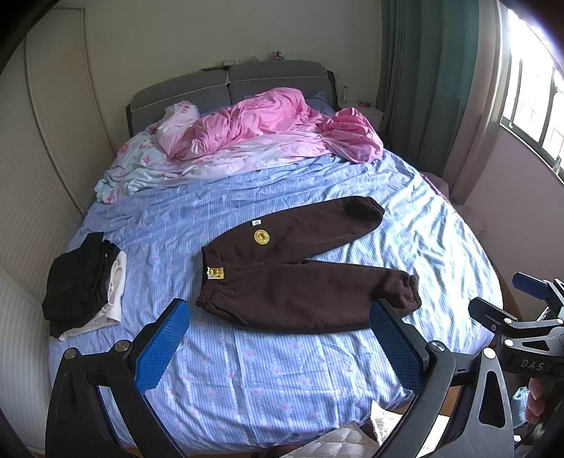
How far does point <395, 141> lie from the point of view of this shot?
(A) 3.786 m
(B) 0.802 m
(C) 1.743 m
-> (C) 1.743 m
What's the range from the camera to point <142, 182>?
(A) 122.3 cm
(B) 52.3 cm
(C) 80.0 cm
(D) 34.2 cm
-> (C) 80.0 cm
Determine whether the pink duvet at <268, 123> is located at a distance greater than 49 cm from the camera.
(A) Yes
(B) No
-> (A) Yes
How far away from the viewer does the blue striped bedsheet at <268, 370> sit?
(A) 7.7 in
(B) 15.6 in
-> (B) 15.6 in
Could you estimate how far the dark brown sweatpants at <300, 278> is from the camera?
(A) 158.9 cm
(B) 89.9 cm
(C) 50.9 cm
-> (C) 50.9 cm
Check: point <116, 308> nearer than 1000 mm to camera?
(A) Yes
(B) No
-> (A) Yes
